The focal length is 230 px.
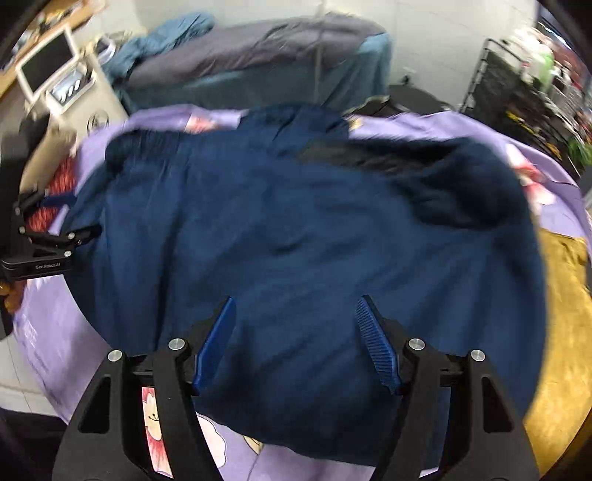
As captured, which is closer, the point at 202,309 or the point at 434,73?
the point at 202,309

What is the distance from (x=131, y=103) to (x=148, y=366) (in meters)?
1.872

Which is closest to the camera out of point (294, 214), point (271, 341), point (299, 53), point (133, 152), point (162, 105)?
point (271, 341)

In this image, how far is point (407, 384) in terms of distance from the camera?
0.194ft

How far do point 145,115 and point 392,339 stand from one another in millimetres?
674

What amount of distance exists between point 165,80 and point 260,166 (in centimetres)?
119.1

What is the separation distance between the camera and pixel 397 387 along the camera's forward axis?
6.0 cm

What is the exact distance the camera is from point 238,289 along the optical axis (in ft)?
0.635

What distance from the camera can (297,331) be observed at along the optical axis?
170mm

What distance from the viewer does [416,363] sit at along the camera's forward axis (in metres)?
0.065

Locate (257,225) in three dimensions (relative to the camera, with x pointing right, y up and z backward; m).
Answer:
(-0.036, 0.015, -0.218)

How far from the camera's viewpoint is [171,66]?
2.523ft

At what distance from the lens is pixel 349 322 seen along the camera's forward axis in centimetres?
17.0

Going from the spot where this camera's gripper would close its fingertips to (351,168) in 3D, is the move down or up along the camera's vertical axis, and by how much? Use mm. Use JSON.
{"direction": "up", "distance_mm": 121}

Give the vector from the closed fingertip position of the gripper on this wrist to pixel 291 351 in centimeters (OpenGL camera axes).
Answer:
(-0.4, -5.0, -3.3)

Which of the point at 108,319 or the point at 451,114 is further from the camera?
the point at 451,114

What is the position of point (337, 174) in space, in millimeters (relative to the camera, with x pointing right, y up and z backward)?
(48, 74, -246)

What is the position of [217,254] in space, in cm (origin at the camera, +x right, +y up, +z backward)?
(-7.4, -1.3, -20.9)

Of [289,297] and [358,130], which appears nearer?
[289,297]

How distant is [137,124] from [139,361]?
0.658 metres

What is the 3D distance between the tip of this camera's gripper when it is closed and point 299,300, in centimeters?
5.7

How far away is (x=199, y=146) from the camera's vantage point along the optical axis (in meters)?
0.286

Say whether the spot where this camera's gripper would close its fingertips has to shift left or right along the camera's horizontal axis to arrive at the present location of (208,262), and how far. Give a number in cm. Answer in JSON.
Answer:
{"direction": "left", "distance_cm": 8.4}

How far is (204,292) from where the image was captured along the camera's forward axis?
0.646ft

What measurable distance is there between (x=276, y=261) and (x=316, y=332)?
72mm

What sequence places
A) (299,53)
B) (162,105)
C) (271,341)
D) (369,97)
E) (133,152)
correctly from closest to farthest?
1. (271,341)
2. (133,152)
3. (299,53)
4. (369,97)
5. (162,105)

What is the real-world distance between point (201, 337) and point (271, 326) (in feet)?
0.324
